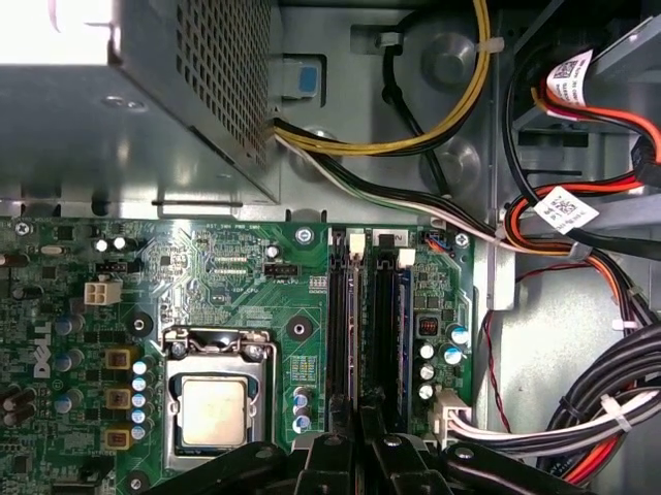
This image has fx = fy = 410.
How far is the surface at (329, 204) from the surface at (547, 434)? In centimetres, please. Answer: 12.9
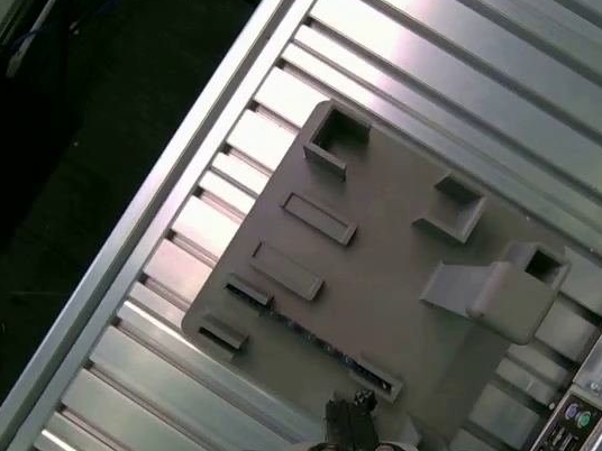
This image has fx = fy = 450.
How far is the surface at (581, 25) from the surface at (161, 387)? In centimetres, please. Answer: 42.7
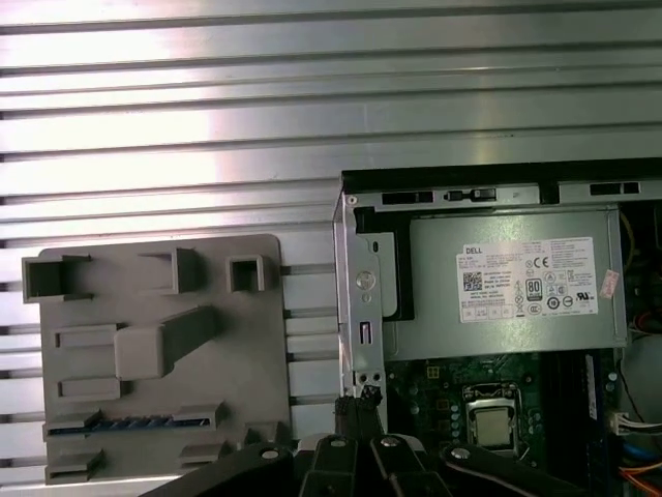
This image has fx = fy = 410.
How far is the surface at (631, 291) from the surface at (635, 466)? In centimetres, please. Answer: 14.4
